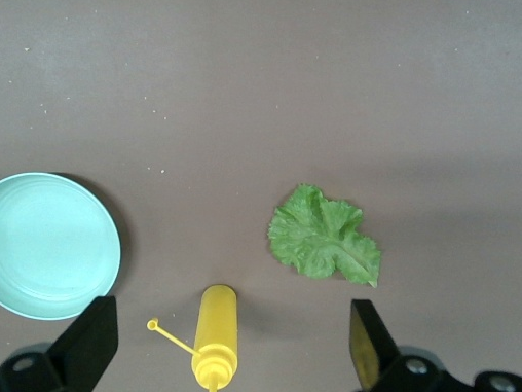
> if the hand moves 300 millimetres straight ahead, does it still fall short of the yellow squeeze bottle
no
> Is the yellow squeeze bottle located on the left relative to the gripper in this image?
yes
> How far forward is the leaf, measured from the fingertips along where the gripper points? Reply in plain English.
In the pointing direction, the distance still to close between the jaws and the leaf is 351 millimetres.
